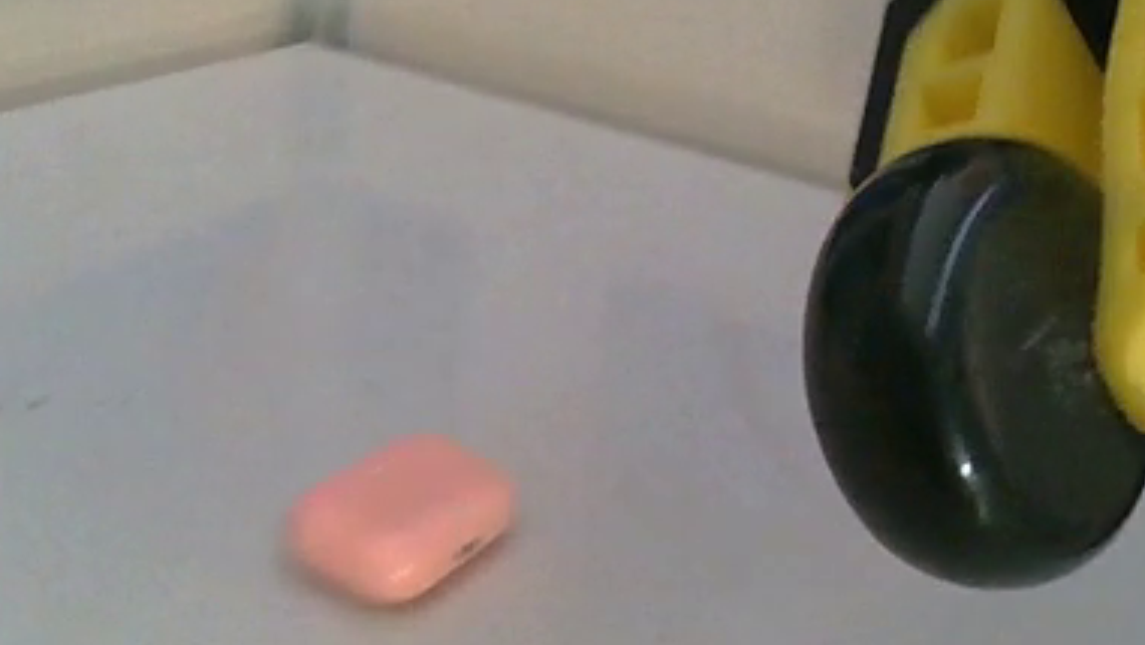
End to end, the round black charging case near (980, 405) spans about 0.046m.
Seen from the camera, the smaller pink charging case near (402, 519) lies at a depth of 0.308m.
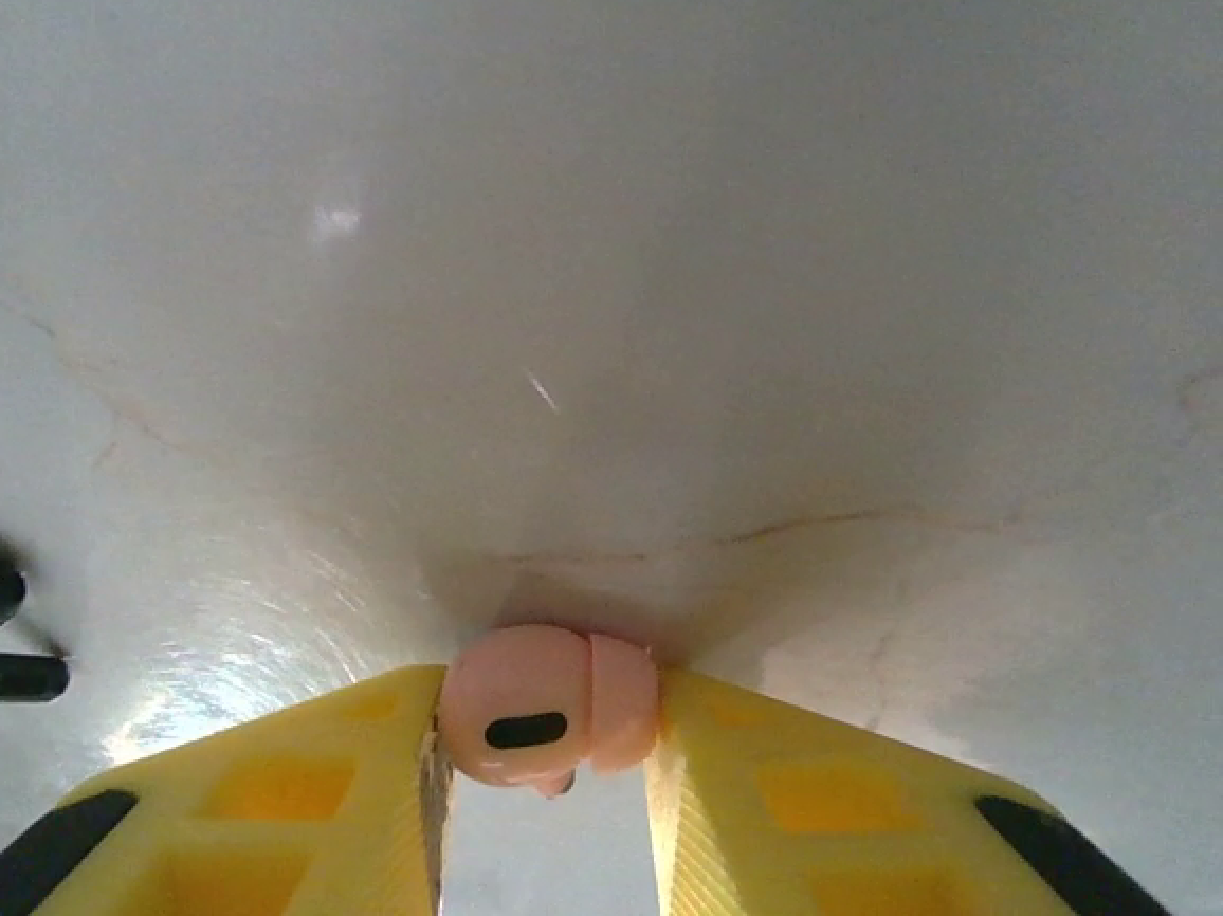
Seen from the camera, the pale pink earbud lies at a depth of 0.077m.
